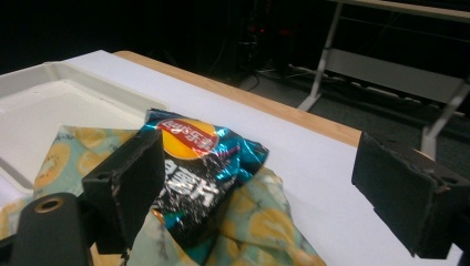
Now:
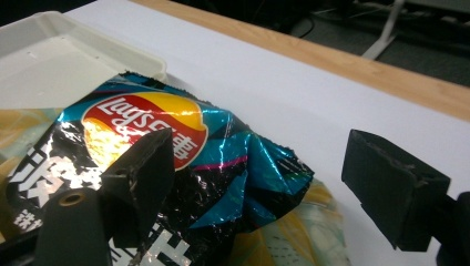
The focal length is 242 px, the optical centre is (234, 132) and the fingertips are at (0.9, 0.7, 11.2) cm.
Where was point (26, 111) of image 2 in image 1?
[97, 129]
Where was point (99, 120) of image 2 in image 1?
[165, 130]
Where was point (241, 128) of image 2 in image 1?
[234, 134]
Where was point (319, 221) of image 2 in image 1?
[271, 181]
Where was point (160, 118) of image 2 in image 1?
[194, 129]
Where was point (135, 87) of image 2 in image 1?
[171, 115]
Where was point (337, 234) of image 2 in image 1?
[279, 186]
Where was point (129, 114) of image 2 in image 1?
[179, 127]
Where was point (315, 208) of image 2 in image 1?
[269, 177]
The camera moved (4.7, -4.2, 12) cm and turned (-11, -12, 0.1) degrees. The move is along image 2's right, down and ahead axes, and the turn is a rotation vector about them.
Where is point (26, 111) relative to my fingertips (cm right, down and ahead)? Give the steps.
In image 1: (97, 129)
Lens distortion: small
With the camera's turn undone = (97, 129) rotated by (11, 12, -0.1) degrees = (156, 84)
Disparity in x = 156 - 26 = 130 px
Pixels from centre = 156 - 234 = -78 px
Depth = (focal length · move right - pixels from centre · move ahead) / disparity = (242 · 4.7 - (-78) · 12) / 130 = (1137.4 - (-936)) / 130 = 2073.4 / 130 = 15.9 cm
Right of the camera ≈ -13.9 cm
Down from the camera ≈ -1.4 cm
Offset = (right, down, depth) - fingertips = (-13.9, -1.4, 15.9) - (0.9, 0.7, 11.2) = (-14.8, -2.1, 4.7) cm
Between the fingers? no
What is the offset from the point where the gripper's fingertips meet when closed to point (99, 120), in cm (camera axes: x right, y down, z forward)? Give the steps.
In image 1: (165, 130)
Lens distortion: small
With the camera's turn undone = (165, 130) rotated by (11, 12, -0.1) degrees = (217, 84)
Disparity in x = 217 - 99 = 118 px
Pixels from centre = 217 - 234 = -17 px
Depth = (focal length · move right - pixels from centre · move ahead) / disparity = (242 · 4.7 - (-17) · 12) / 118 = (1137.4 - (-204)) / 118 = 1341.4 / 118 = 11.4 cm
Right of the camera = (x - centre x) · depth / focal length = (99 - 234) · 11.4 / 242 = -6.4 cm
Down from the camera = (y - centre y) · depth / focal length = (120 - 132) · 11.4 / 242 = -0.6 cm
Offset = (right, down, depth) - fingertips = (-6.4, -0.6, 11.4) - (0.9, 0.7, 11.2) = (-7.3, -1.3, 0.2) cm
Between the fingers? no
